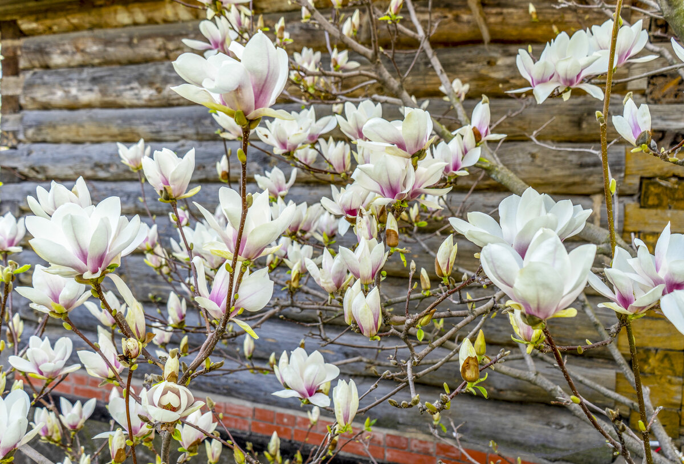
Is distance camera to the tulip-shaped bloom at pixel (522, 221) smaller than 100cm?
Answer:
yes
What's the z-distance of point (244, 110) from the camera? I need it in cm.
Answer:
51.7cm
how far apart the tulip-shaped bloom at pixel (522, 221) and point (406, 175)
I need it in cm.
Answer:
18.5cm
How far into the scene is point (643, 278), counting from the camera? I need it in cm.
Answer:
54.3cm
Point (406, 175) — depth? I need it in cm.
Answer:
68.0cm
